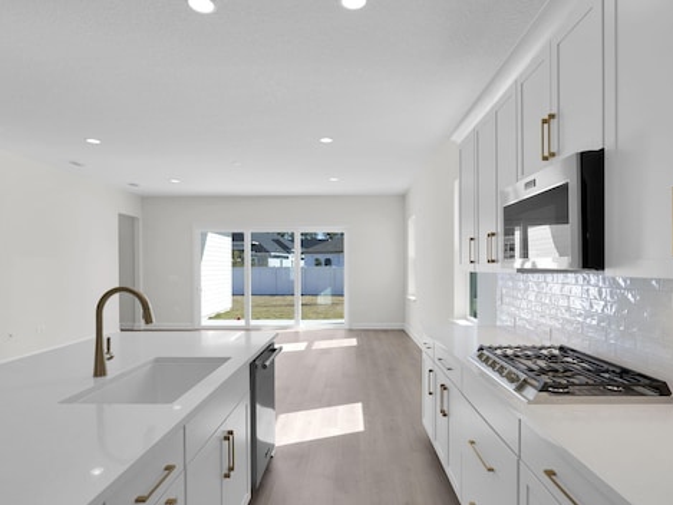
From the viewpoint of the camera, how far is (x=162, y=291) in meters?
9.00

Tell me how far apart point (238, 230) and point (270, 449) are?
21.7ft

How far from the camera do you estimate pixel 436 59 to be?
2986 mm

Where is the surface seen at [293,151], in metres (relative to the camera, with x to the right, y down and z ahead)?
(-0.51, -1.19, 5.40)

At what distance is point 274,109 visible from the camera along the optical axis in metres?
3.96

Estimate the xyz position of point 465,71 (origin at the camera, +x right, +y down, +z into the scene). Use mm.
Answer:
(891, -1245, 3154)

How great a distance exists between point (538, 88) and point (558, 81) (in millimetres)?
192

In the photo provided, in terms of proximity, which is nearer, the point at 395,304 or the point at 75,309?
the point at 75,309

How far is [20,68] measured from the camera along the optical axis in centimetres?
317

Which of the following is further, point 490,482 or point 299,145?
point 299,145

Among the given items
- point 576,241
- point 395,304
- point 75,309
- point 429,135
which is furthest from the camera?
point 395,304

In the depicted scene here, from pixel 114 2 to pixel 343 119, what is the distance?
7.23 feet

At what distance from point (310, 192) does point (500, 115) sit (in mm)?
6076

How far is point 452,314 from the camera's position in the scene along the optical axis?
4.84 metres

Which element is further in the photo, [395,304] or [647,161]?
[395,304]

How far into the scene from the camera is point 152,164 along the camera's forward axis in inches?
241

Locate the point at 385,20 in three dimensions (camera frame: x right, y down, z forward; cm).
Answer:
(27, -126, 252)

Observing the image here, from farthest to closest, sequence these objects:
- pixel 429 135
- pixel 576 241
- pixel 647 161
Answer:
1. pixel 429 135
2. pixel 576 241
3. pixel 647 161

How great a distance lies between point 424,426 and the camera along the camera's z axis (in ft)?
11.2

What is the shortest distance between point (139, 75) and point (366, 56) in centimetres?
161

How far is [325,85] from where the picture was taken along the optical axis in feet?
11.2

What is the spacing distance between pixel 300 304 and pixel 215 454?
718cm

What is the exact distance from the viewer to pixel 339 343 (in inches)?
284
